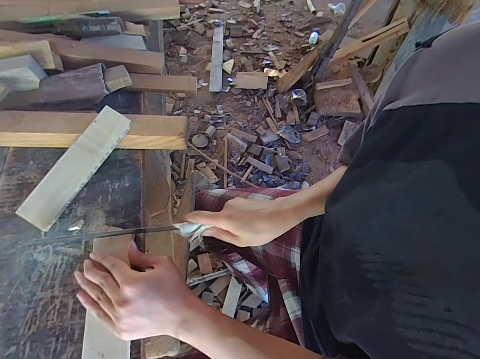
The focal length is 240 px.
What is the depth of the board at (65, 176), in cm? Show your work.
Edge pixels: (121, 113), (30, 222)
Actual size ≈ 20.6 cm
Size in pixels = sqrt((121 - 30)^2 + (222 - 113)^2) = 142 px
Depth = focal length * actual size / size in pixels = 240 * 20.6 / 142 = 34.8 cm
